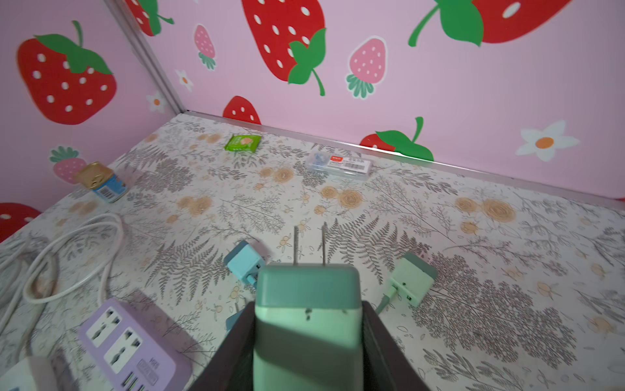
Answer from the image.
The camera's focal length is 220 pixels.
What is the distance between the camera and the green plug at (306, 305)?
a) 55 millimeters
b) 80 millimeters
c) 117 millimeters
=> b
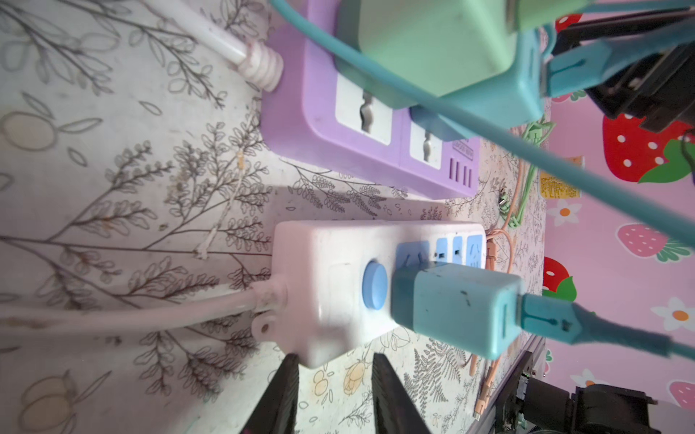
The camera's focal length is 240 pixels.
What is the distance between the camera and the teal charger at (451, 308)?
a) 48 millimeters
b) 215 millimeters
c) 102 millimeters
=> c
